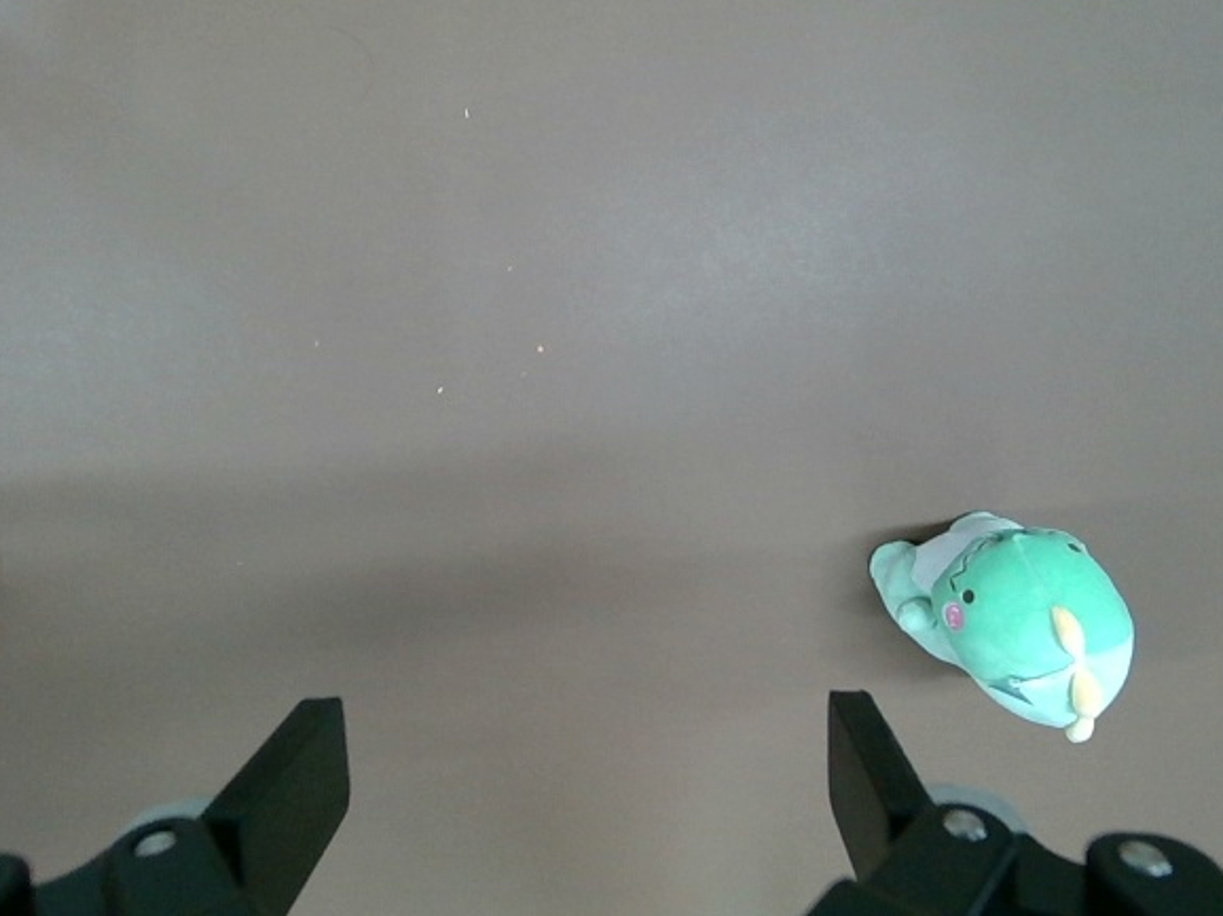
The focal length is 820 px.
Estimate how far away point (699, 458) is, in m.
0.61
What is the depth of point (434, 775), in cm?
63.9
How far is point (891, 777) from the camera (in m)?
0.12
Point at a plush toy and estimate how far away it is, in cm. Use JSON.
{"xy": [1006, 599], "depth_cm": 45.3}
